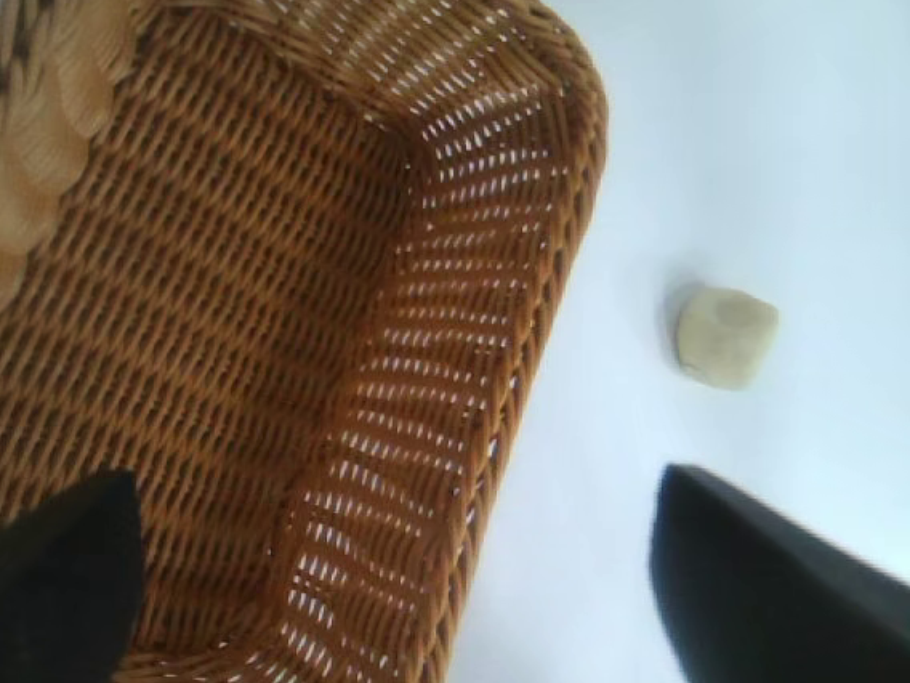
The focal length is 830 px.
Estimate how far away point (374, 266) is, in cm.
34.4
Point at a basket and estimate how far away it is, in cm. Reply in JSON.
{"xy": [550, 279], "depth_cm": 29.2}
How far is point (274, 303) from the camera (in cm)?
31.7
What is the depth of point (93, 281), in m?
0.278
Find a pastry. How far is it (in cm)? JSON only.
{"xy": [726, 332], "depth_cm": 48.0}
